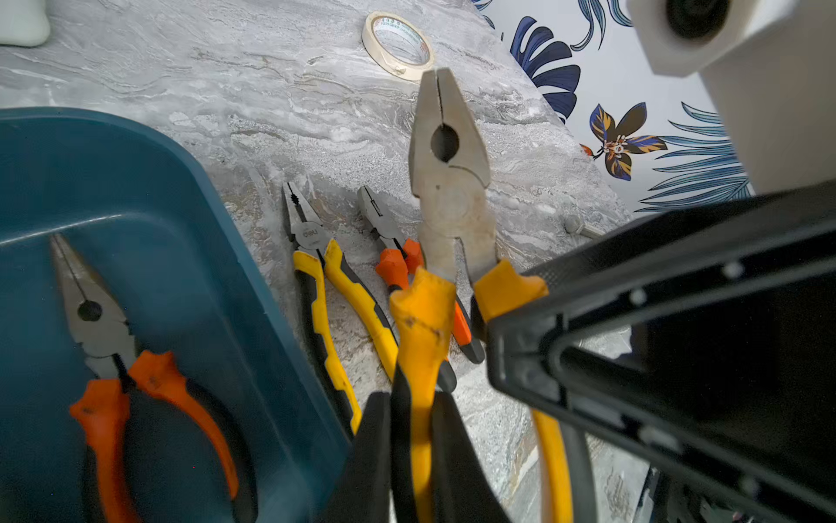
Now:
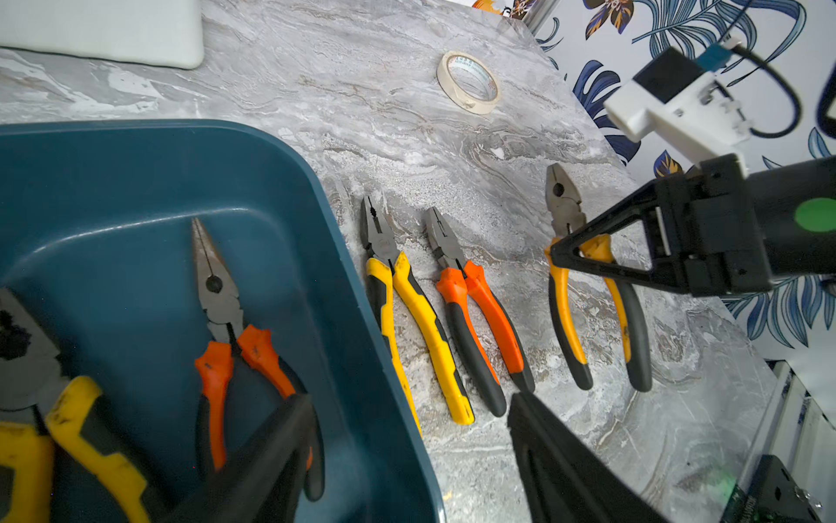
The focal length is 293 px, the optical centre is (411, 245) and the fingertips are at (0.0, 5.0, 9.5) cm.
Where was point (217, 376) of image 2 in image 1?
[102, 421]
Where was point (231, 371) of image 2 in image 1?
[126, 410]
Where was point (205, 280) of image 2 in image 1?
[77, 308]
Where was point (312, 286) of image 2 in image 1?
[224, 292]
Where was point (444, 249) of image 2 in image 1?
[380, 229]
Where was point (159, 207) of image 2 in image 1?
[9, 225]
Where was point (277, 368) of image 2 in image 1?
[184, 395]
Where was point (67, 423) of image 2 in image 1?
out of view
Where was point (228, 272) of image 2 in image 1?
[109, 293]
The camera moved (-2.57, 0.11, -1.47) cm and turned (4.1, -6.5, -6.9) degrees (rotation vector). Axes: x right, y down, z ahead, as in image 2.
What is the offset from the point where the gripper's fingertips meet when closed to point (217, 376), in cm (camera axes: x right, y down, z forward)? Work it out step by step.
Match in image 1: (102, 421)
Lens distortion: small
Without the rotation = (102, 421) rotated by (-4.1, 6.5, 6.9) degrees = (137, 395)
Parallax in x = 137 - 217 = -80 px
Pixels from centre = 137 - 411 = -274 px
Depth = (focal length · move right - pixels from centre · move ahead) / parallax = (293 · (-2.57) - (-274) · (-1.47)) / (-80) = (-753.01 - 402.78) / (-80) = -1155.79 / (-80) = 14.4 cm
Right of the camera ≈ -9.6 cm
Down from the camera ≈ 6.1 cm
From the fingertips = (right, down, depth) - fingertips = (-9.6, 6.1, 14.4) - (0.0, 5.0, 9.5) = (-9.6, 1.1, 4.9) cm
Between the fingers? no
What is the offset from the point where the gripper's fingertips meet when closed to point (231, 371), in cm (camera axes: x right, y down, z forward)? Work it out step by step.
Match in image 1: (126, 410)
Lens distortion: small
Without the rotation = (126, 410) rotated by (-4.1, 6.5, 6.9) degrees = (159, 388)
Parallax in x = 159 - 231 = -72 px
Pixels from centre = 159 - 411 = -252 px
Depth = (focal length · move right - pixels from centre · move ahead) / parallax = (293 · (-2.57) - (-252) · (-1.47)) / (-72) = (-753.01 - 370.44) / (-72) = -1123.45 / (-72) = 15.6 cm
Right of the camera ≈ -9.6 cm
Down from the camera ≈ 6.3 cm
From the fingertips = (right, down, depth) - fingertips = (-9.6, 6.3, 15.6) - (0.0, 5.0, 9.5) = (-9.6, 1.3, 6.1) cm
Between the fingers? no
